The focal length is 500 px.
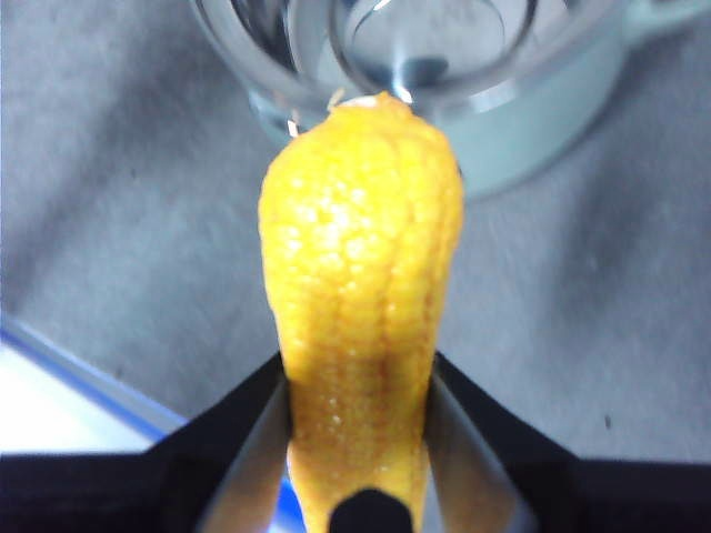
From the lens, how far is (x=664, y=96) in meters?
0.325

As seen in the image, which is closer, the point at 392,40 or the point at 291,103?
the point at 291,103

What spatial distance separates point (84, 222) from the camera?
429 millimetres

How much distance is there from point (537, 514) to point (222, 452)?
0.157ft

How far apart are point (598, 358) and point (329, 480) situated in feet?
0.820

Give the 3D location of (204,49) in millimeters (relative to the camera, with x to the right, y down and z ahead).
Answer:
(-134, -182, 425)

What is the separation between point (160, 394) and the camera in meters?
0.386

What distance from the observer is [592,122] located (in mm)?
333

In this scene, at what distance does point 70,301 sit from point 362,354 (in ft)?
1.320

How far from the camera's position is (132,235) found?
0.415m

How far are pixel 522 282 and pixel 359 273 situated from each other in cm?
26.0

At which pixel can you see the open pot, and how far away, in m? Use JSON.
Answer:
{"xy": [556, 123], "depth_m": 0.267}

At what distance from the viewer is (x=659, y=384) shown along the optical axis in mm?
302

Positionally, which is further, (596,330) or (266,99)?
(596,330)

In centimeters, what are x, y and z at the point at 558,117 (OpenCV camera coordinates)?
(10.1, -7.7, 26.1)

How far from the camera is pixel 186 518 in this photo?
6.5 centimetres

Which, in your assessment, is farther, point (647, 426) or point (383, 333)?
point (647, 426)

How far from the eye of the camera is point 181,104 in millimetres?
423
